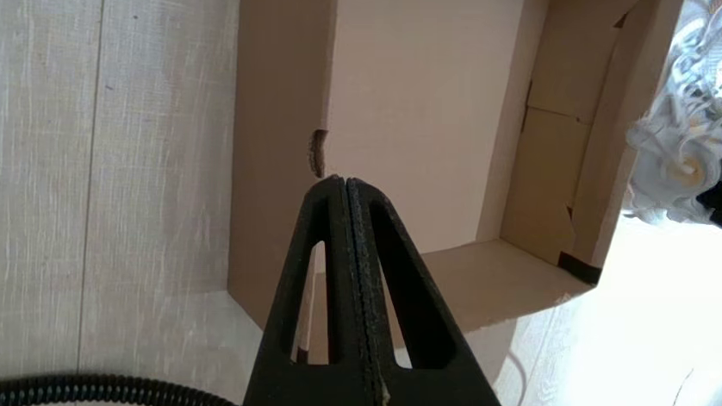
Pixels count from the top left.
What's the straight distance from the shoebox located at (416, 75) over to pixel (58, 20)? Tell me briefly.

approx 27.6 cm

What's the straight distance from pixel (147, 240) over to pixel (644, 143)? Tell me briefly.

approx 41.4 cm

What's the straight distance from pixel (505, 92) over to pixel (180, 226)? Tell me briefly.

approx 32.5 cm

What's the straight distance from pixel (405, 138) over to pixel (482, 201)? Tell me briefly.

approx 12.9 cm

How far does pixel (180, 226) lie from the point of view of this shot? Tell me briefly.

Estimated at 40.2 cm.

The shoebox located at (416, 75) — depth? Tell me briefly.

Roughly 47.7 cm from the viewpoint.

